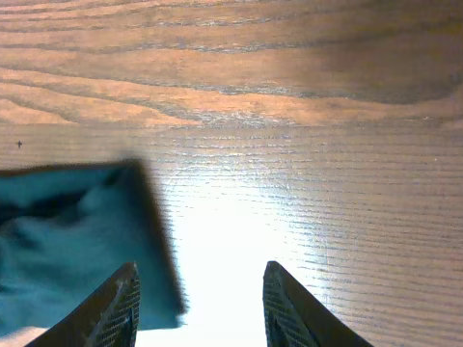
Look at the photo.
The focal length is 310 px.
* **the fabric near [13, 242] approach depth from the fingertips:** 14.2 cm
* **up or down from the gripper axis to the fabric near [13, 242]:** down
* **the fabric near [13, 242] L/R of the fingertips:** left
